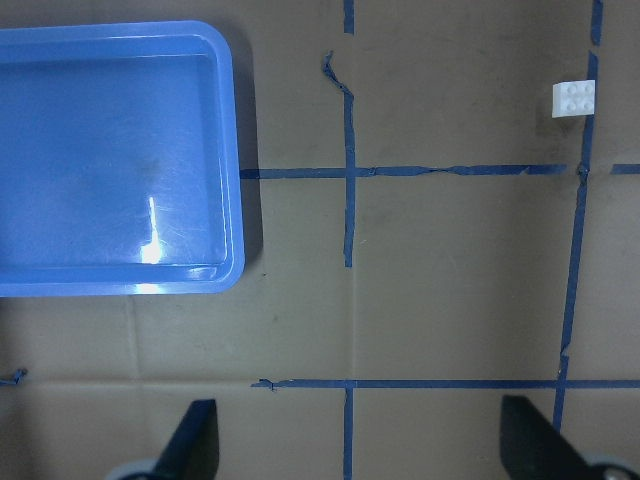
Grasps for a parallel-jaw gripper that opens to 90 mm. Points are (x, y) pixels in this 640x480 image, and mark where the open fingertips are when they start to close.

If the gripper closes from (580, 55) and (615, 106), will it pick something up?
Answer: No

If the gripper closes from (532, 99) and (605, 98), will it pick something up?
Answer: Yes

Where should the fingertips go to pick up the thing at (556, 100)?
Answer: [[541, 102], [598, 97]]

